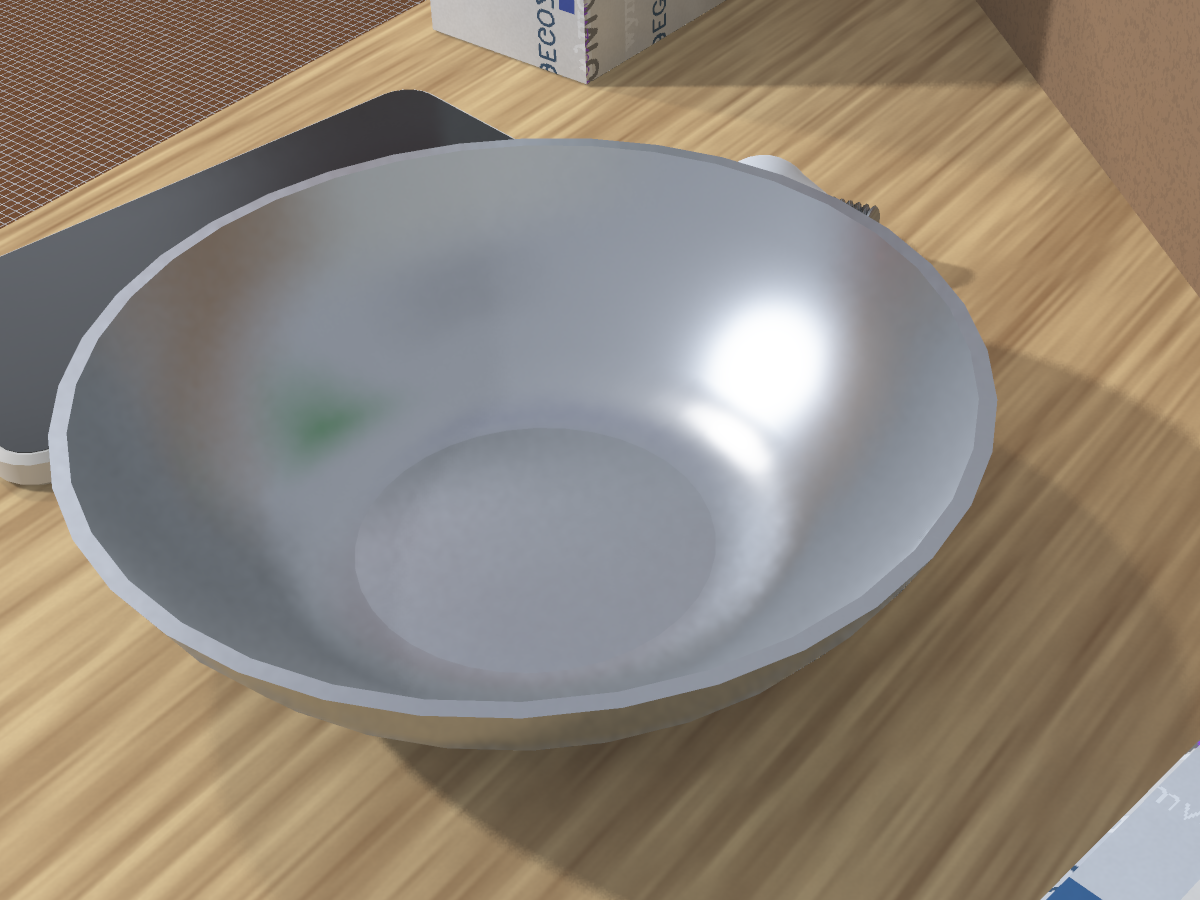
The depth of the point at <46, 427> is 34 centimeters.
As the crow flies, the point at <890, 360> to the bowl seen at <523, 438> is 8 centimeters.
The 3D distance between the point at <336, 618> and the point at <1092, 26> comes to 25 centimeters.
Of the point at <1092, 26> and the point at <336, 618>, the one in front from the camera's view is the point at <336, 618>.
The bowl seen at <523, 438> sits 34 centimeters from the camera.
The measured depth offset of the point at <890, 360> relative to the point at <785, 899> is 6 centimeters.
